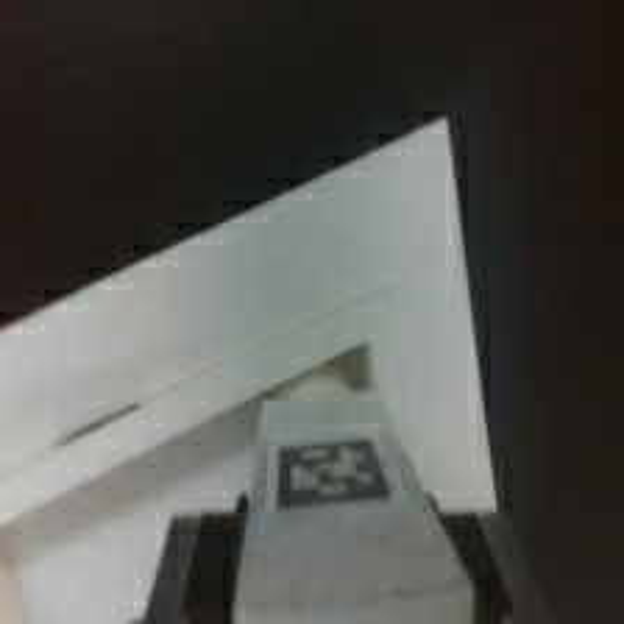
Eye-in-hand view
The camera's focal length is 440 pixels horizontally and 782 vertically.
Euclidean distance the point at (413, 229) to the point at (254, 377) (mm) ... 46
shallower of the point at (243, 185) and the point at (254, 377) ... point at (254, 377)
depth to the point at (413, 229) (mm) ... 110
nearer to lens (the point at (279, 107) / the point at (84, 388)) ... point at (84, 388)
the point at (279, 107) distance from the point at (121, 26) (mm) ... 50
